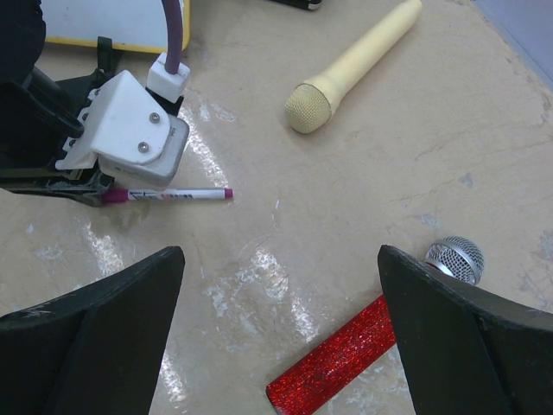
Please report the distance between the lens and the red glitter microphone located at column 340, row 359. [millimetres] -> About 282 millimetres.
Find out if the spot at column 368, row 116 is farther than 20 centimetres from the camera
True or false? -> true
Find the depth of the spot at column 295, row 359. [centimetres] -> The spot at column 295, row 359 sits about 30.9 centimetres away.
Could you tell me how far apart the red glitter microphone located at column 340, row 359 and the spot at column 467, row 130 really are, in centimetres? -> Straight line: 29.7 centimetres.
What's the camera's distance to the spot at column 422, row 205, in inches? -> Estimated at 14.3 inches.
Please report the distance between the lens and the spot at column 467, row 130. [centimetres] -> The spot at column 467, row 130 sits about 39.5 centimetres away.
